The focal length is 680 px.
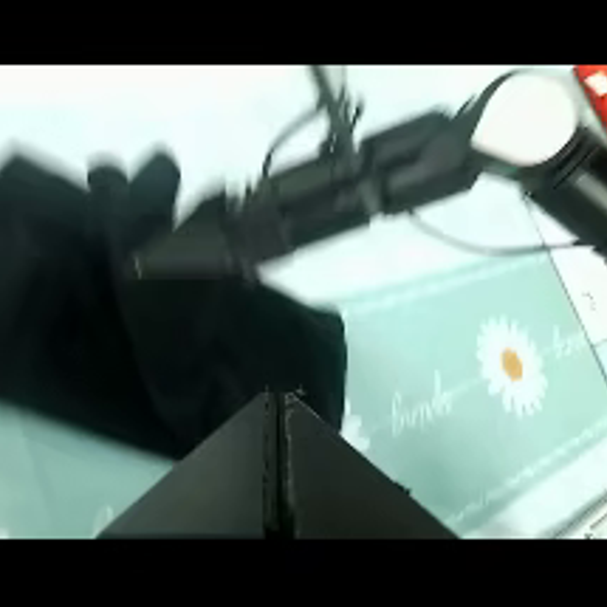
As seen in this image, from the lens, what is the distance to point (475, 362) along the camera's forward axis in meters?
0.753

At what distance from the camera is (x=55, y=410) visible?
1.538ft

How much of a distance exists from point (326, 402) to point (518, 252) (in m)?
0.403

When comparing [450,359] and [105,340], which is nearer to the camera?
[105,340]

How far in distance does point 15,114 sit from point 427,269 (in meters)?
0.447

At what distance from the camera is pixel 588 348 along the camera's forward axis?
0.900 meters

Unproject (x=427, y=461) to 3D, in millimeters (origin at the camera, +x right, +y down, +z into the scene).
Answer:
(120, 153, 656)

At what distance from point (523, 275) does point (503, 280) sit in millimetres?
45

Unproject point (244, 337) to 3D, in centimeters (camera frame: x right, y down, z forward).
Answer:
(-5.1, 2.9, 58.6)

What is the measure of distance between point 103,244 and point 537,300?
0.566 metres

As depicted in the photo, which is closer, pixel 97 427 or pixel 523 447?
pixel 97 427

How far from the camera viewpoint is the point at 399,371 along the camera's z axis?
0.680 metres

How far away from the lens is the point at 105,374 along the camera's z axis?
50.1cm

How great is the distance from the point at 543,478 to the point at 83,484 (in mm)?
510

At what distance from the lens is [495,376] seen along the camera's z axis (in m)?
0.765

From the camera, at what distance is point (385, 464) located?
0.623 metres

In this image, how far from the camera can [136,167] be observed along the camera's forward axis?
58.8 centimetres

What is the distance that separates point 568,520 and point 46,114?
2.192 feet

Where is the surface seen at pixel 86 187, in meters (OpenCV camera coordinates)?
(-0.178, -0.095, 0.552)

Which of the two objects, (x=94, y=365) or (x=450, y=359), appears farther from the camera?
(x=450, y=359)

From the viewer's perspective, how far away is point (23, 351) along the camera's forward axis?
18.61 inches
